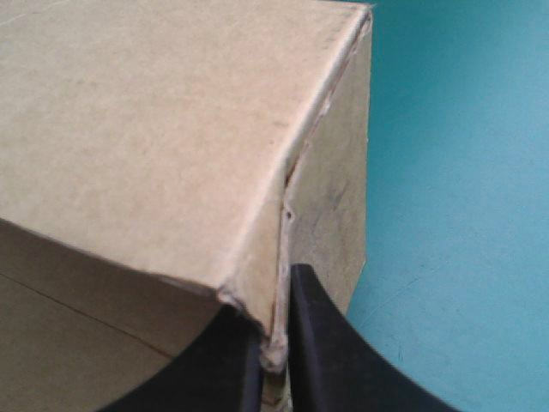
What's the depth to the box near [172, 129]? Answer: 4.3 inches
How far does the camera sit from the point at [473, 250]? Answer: 10.1 inches
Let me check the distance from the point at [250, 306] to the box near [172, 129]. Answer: 2.0 inches
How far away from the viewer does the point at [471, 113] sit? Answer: 12.1 inches
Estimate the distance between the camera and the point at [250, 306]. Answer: 3.3 inches
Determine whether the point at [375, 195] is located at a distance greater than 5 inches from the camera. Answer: Yes
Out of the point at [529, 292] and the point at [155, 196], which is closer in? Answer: The point at [155, 196]
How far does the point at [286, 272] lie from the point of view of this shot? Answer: 4.0 inches
